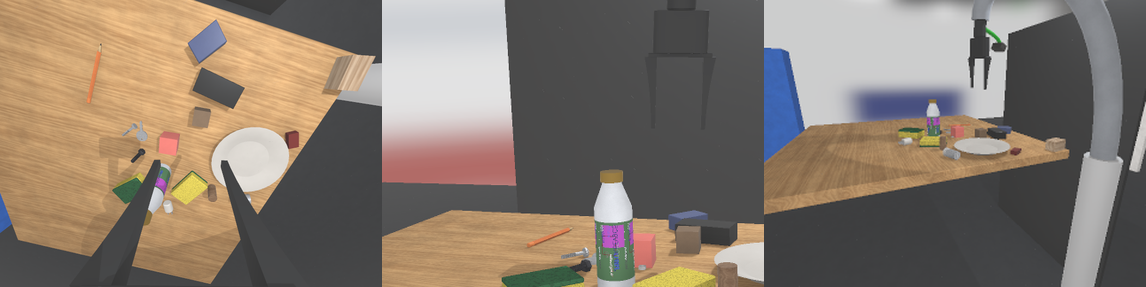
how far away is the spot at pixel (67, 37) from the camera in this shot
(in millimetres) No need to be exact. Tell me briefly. Somewhere near 288 mm.
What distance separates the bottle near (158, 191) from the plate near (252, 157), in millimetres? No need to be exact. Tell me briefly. 242 mm
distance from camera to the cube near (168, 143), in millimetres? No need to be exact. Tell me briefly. 325 mm, roughly.
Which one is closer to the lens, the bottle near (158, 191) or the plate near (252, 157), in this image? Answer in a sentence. The bottle is the nearer one.
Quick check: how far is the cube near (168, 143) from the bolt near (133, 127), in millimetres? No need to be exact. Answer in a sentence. My estimate is 98 mm.
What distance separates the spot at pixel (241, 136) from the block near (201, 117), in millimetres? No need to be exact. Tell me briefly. 110 mm
